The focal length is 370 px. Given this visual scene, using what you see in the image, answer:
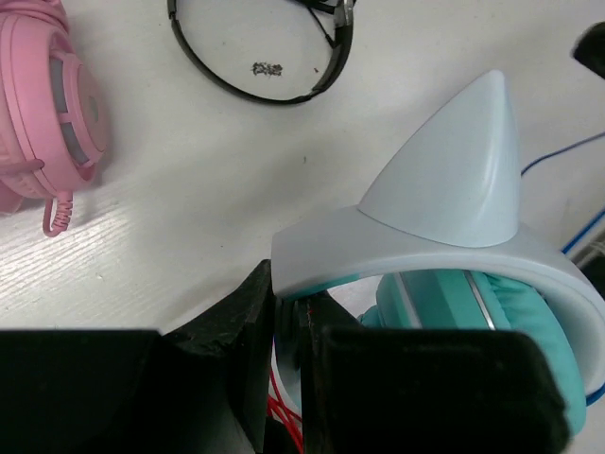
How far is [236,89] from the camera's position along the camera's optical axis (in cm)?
30.7

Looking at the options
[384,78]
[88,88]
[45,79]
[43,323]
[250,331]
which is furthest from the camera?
[384,78]

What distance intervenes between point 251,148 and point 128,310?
17.2 cm

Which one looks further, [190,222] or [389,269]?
[190,222]

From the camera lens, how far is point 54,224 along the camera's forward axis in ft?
0.73

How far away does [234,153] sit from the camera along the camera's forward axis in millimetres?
327

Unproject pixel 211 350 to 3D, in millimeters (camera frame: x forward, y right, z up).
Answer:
(63, -15, -20)

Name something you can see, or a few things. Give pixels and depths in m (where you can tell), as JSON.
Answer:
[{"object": "moulded cat ear", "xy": [454, 161], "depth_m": 0.094}, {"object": "padded teal cushion", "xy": [520, 326]}, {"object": "smooth white headband", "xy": [425, 256], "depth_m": 0.096}]

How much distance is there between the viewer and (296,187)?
0.35m

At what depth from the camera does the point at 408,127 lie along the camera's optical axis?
1.309 feet

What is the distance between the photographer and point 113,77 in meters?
0.29

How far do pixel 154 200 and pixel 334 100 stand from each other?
0.631 feet

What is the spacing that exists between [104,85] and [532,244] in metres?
0.31

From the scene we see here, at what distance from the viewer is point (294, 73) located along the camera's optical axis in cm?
34.5

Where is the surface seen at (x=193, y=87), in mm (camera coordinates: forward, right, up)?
(311, -92, 120)

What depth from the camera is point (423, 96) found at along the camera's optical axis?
1.326 ft

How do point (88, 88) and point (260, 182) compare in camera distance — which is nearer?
point (88, 88)

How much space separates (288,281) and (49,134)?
16.5 cm
